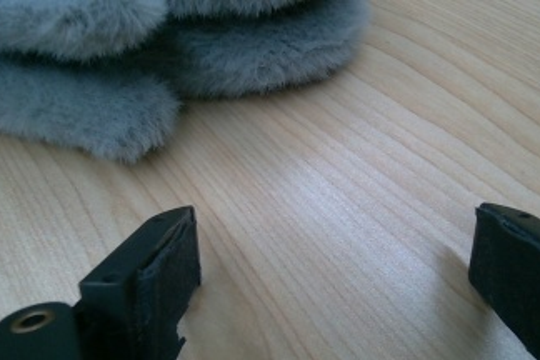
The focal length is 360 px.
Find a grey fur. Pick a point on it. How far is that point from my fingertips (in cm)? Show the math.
Where the fingertips would meet: at (331, 227), depth ≈ 11.2 cm
Grey fur: at (99, 112), depth ≈ 11.4 cm
Forward = object depth − fingertip depth = 11.4 − 11.2 = 0.2 cm
Right of the fingertips ≈ -7.3 cm
Down from the fingertips ≈ -3.6 cm
Total distance = √(forward² + right² + down²) = √(0.2² + (-7.3)² + (-3.6)²) = 8.1 cm
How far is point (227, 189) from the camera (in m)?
0.12
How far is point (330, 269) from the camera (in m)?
0.11
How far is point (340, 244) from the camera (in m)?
0.11
